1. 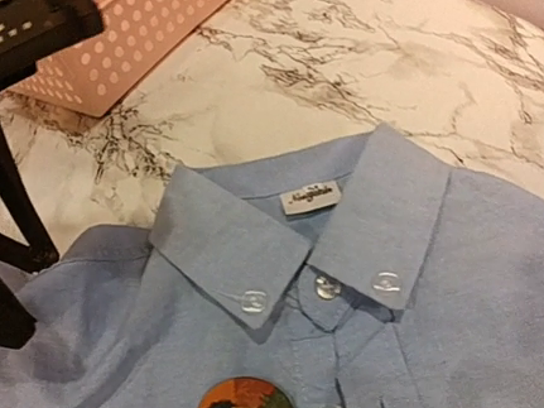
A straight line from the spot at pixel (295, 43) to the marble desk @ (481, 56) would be 15.2 centimetres long.
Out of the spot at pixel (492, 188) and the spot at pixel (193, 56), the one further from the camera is the spot at pixel (193, 56).
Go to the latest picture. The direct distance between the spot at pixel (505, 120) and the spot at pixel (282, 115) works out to 15.4 centimetres.
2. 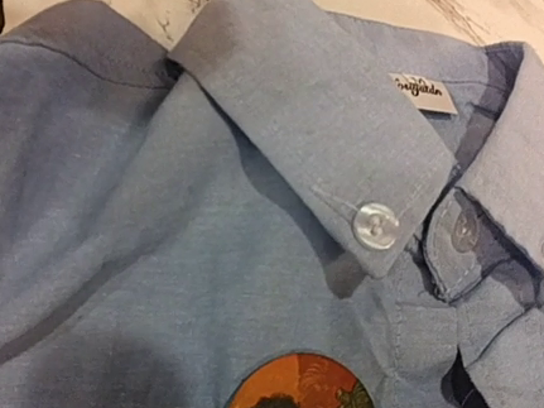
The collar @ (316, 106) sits 11.1 centimetres from the camera.
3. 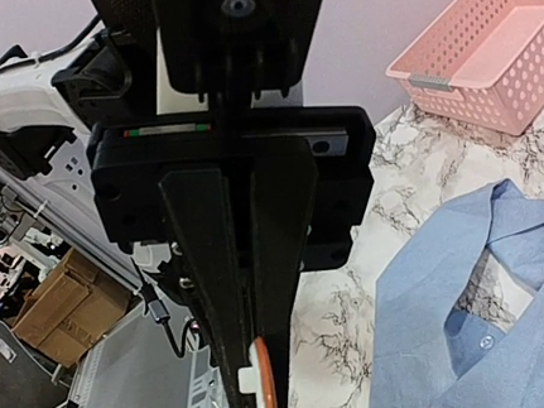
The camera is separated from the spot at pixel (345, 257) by 18.4 centimetres.
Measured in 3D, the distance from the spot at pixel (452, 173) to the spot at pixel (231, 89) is 41.8 centimetres.
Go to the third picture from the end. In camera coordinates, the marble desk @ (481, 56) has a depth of 30.0 centimetres.
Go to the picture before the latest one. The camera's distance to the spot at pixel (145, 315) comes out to 9.7 centimetres.
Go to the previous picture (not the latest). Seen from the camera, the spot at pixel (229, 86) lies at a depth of 10.9 centimetres.
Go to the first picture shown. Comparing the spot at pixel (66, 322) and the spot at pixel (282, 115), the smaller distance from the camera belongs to the spot at pixel (66, 322).
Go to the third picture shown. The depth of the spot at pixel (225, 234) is 12.2 centimetres.
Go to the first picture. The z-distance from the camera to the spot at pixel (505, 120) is 25.8 centimetres.
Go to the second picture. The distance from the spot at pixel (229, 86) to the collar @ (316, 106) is 2.3 centimetres.
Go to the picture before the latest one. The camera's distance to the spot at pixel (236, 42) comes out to 11.4 centimetres.
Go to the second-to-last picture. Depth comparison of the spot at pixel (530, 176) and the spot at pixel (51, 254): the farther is the spot at pixel (530, 176).
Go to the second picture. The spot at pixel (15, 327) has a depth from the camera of 8.1 centimetres.
